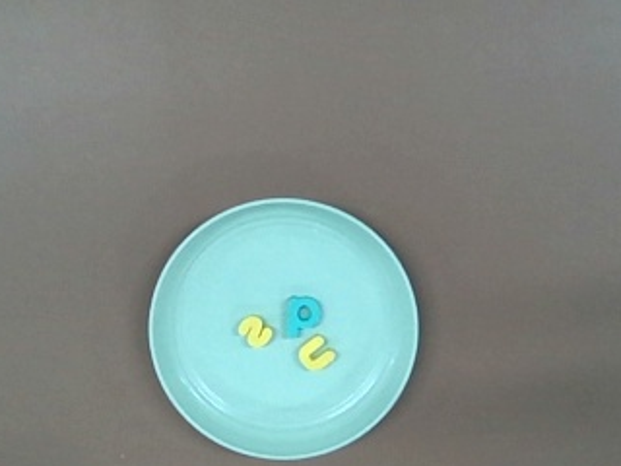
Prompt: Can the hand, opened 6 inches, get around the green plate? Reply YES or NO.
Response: NO.

